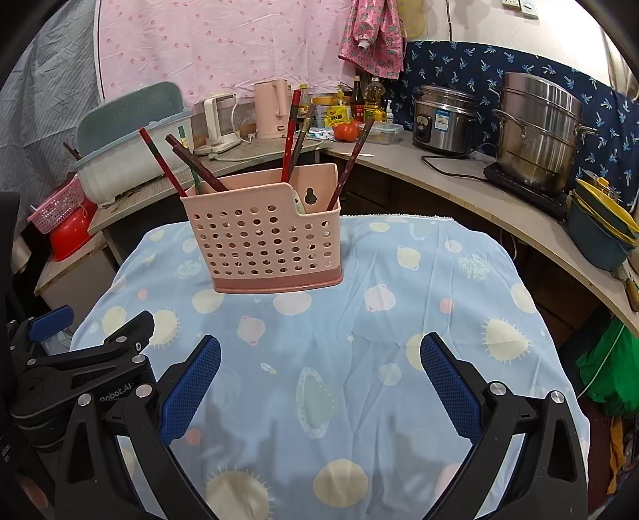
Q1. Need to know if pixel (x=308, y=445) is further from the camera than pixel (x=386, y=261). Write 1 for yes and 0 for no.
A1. 0

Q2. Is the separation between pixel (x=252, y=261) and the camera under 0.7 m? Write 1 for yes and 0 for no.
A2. 1

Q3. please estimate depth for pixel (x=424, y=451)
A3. 0.165 m.

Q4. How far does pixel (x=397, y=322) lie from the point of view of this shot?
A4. 0.281 m.

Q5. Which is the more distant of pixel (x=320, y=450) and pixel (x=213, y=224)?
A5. Pixel (x=213, y=224).

